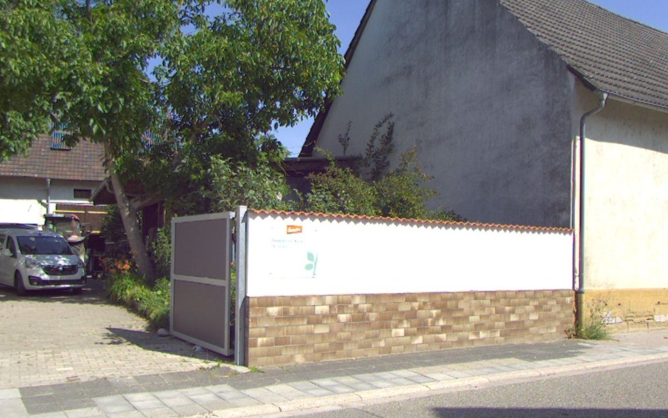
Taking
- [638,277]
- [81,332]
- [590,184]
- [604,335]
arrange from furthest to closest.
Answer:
1. [638,277]
2. [590,184]
3. [604,335]
4. [81,332]

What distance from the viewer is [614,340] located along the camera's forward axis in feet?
34.4

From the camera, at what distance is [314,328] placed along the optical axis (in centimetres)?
764

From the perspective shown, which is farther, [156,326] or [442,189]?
[442,189]

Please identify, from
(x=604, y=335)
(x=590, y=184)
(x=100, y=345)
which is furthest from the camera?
(x=590, y=184)

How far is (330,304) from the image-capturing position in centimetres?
786

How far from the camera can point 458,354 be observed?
8.43m

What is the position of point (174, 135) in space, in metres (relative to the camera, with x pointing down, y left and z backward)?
(-2.03, 4.61, -16.36)

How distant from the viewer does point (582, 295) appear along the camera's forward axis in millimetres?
11341

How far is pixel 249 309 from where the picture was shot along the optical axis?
7.11 m

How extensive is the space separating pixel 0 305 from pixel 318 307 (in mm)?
7991

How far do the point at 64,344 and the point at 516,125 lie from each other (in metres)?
9.45

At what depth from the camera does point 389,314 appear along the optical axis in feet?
27.7

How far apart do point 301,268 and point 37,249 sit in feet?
34.7

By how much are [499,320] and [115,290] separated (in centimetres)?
848

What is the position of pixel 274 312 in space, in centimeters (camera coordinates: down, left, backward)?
(129, 78, -736)

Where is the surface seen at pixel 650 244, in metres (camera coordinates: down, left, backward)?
(0.77, -6.65, -13.00)

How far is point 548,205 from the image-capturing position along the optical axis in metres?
11.6

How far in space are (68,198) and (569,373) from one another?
28748 mm

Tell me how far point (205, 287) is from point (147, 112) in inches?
248

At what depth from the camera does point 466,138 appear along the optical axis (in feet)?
44.4

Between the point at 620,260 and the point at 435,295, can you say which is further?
the point at 620,260

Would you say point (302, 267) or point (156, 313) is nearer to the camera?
point (302, 267)
